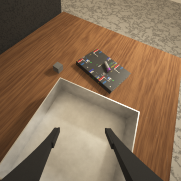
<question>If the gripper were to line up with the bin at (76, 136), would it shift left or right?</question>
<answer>left</answer>
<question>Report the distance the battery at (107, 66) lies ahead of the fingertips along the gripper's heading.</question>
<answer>33.0 centimeters</answer>
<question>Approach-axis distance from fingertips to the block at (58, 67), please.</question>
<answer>30.5 centimeters</answer>
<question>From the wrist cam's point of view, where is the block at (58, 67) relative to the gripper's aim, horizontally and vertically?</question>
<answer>9.9 centimeters to the left, 10.7 centimeters up</answer>
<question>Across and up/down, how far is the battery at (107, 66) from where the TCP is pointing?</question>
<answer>10.6 centimeters to the right, 11.3 centimeters up</answer>
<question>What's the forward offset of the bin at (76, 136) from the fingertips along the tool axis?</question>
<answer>17.6 centimeters</answer>
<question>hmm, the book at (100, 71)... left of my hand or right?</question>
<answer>right</answer>
